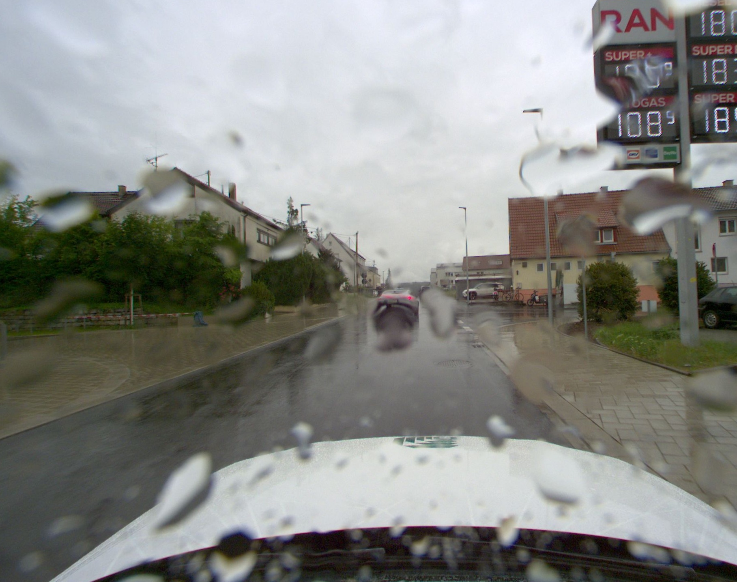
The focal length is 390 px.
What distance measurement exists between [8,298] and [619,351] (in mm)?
30295

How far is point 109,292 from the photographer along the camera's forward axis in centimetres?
2498

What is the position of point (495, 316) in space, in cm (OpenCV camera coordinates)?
(1111, 217, 3280)

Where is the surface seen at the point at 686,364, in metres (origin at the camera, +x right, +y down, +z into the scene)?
(5.23, 1.20, 5.84)

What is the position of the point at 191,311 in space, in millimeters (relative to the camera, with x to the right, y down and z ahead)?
(-9336, 1101, 22715)

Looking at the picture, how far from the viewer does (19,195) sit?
25193 millimetres

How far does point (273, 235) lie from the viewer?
1355 inches

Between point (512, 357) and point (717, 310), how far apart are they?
8724 mm

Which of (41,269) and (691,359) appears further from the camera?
(41,269)

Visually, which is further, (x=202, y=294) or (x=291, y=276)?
(x=291, y=276)

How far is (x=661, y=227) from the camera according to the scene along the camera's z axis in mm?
28471

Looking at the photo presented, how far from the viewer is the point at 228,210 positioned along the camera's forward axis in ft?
89.9

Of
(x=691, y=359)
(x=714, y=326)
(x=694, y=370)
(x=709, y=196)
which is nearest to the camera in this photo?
(x=694, y=370)

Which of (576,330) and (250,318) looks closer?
(576,330)

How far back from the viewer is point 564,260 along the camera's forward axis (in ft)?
98.0

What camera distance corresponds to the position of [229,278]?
73.4 feet

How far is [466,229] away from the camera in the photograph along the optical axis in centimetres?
3163

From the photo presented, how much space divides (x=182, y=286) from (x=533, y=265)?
25.0m

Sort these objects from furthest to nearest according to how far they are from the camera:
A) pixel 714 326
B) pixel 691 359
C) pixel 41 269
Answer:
1. pixel 41 269
2. pixel 714 326
3. pixel 691 359

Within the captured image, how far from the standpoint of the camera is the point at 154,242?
21224 millimetres

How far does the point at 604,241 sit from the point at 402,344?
67.0 feet

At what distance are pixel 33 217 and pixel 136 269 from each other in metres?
9.07

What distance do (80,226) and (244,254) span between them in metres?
8.59
